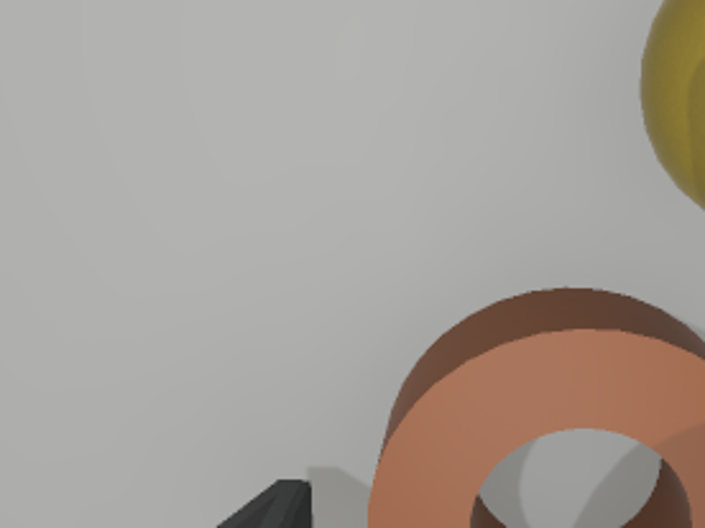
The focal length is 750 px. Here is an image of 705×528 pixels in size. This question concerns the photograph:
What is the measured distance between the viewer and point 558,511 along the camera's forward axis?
0.12 m

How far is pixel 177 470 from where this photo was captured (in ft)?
0.44

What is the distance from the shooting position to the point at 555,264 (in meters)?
0.11

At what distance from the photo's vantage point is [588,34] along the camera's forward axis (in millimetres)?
104

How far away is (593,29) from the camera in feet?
0.34

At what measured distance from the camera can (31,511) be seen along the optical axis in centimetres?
14.0

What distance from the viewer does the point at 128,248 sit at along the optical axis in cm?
12.5

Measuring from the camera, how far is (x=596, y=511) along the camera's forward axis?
12.4 cm

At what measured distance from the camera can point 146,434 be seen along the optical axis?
0.436 feet

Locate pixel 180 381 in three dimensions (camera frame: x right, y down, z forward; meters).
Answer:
(-0.027, 0.019, 0.129)
